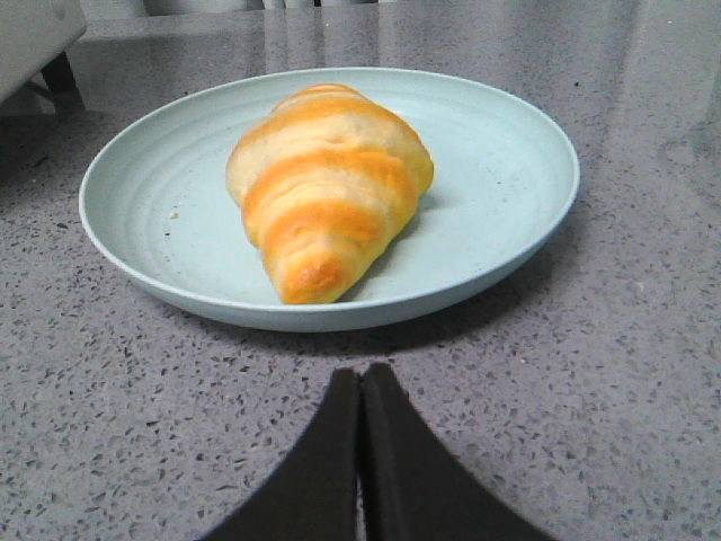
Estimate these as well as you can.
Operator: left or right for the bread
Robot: Left.
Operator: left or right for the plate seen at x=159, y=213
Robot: Left.
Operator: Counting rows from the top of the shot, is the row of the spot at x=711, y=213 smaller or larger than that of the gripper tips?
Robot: Smaller.
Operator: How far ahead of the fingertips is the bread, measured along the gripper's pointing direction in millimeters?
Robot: Approx. 96 mm.
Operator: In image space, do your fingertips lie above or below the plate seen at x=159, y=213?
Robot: Below.
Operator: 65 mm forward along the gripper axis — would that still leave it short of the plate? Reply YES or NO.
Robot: YES.
